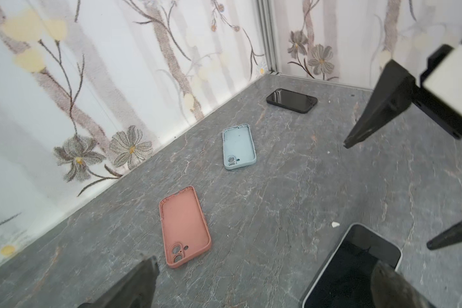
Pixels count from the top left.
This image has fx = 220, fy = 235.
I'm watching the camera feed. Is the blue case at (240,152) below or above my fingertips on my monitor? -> In the picture, the blue case at (240,152) is above the fingertips.
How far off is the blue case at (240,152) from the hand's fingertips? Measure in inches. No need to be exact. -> It measures 17 inches.
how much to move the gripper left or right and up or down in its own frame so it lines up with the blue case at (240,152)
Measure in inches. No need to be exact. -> The gripper should go 2 inches to the left and 6 inches down.
